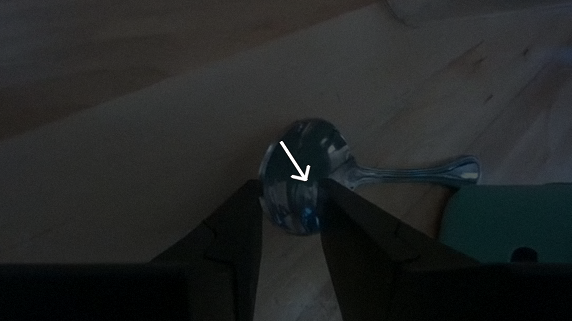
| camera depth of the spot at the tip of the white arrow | 11.6 centimeters |
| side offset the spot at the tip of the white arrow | right 0.4 centimeters |
